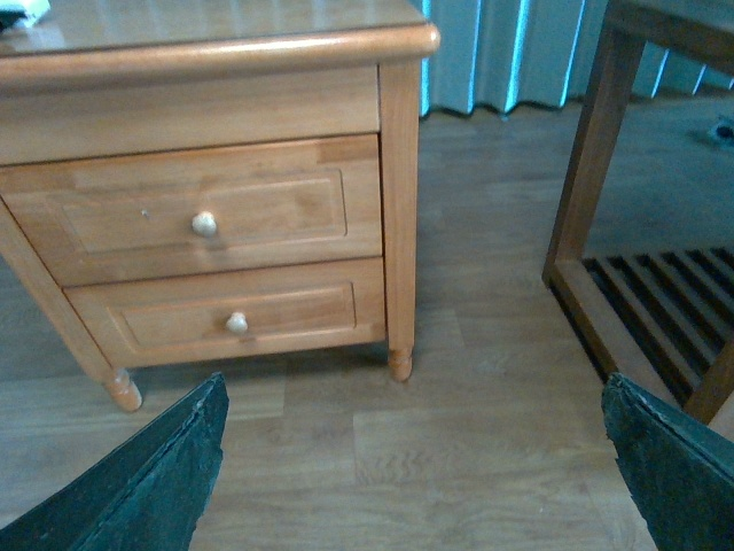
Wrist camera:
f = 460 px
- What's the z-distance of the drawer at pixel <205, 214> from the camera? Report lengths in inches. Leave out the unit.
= 18.4
